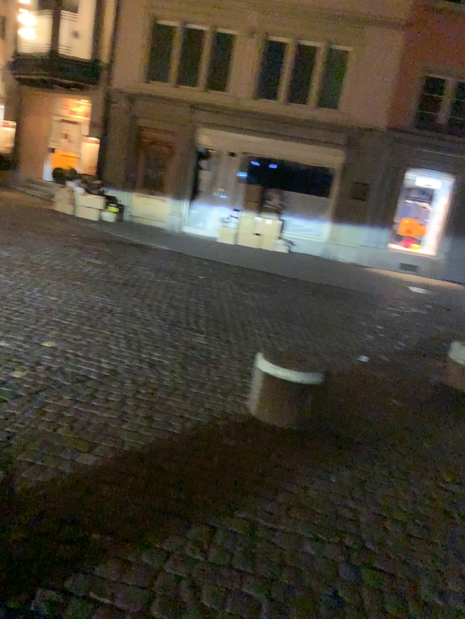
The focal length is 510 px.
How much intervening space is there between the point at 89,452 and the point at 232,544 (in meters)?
0.90

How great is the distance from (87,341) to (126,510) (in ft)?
7.31

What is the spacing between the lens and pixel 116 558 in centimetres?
188

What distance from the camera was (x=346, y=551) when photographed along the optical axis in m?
2.14

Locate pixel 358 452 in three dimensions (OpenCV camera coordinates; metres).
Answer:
(0.75, 0.89, 3.05)

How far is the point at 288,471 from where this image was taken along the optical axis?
2705mm

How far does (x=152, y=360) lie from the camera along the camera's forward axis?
4.06 m

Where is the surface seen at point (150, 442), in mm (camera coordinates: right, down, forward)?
(-440, 757, 2775)

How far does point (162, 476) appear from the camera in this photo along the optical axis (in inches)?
97.0

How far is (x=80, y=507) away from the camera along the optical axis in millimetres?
2127

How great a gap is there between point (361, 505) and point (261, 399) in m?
0.98

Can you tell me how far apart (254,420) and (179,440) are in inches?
23.5

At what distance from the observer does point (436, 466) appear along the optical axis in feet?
9.91

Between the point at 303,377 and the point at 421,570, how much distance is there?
4.26ft

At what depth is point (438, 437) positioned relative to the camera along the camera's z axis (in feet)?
11.3

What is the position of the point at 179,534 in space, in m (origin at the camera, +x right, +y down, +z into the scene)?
(-0.21, 0.93, 2.06)

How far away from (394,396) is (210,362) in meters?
1.53

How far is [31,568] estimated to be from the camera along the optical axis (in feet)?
5.68
